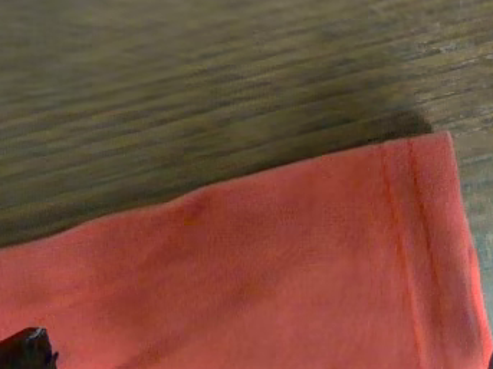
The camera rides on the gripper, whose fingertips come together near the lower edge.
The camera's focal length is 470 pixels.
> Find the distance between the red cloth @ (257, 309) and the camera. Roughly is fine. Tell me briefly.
About 12 cm.
